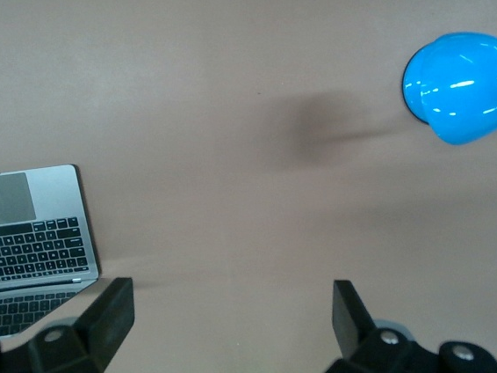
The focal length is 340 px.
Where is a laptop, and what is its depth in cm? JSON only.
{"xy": [34, 249], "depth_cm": 59.7}
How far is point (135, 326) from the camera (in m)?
0.632
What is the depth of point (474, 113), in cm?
32.3
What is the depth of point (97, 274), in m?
0.607
